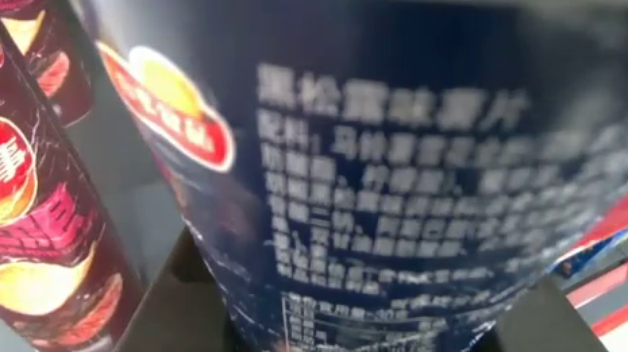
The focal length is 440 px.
What's the z-distance of point x=76, y=329 from the camera? Measure in millimeters. A rough figure will do. Answer: Looking through the camera, point x=76, y=329 is about 205 mm away.
Estimate depth: point x=77, y=258. Measure in millimeters. A rough figure will do. Answer: Seen from the camera, point x=77, y=258 lies at a depth of 181 mm.
Is point x=14, y=296 in excess of 90 mm from the lens? Yes or no? Answer: yes
How far back from point x=79, y=291 is point x=122, y=302 along the optical axis? Measure in millimeters. A rough figure will do. Answer: Point x=122, y=302 sits deeper in the scene than point x=79, y=291, by 32 mm.
